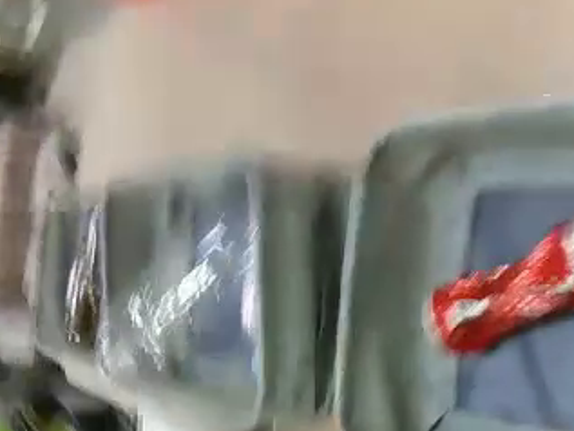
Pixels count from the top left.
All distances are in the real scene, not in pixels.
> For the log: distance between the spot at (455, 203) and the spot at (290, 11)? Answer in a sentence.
The spot at (455, 203) and the spot at (290, 11) sit about 0.340 meters from each other.
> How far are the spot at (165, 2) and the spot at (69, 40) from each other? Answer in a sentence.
Taking depth into account, the spot at (165, 2) and the spot at (69, 40) are 3.327 meters apart.
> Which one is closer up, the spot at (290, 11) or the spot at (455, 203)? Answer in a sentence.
In this photo, of the spot at (290, 11) and the spot at (455, 203), the one closer to the camera is the spot at (455, 203).
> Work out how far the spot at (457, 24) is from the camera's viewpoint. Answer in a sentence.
Seen from the camera, the spot at (457, 24) lies at a depth of 0.511 meters.
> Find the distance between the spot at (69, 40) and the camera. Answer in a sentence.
The estimated depth of the spot at (69, 40) from the camera is 3.959 meters.
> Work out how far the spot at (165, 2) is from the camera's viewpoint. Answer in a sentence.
In this image, the depth of the spot at (165, 2) is roughly 0.968 meters.
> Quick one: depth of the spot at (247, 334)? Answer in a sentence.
As far as I can tell, the spot at (247, 334) is 0.658 meters from the camera.
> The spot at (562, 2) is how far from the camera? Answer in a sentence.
Along the camera's viewing axis, the spot at (562, 2) is 0.435 meters out.
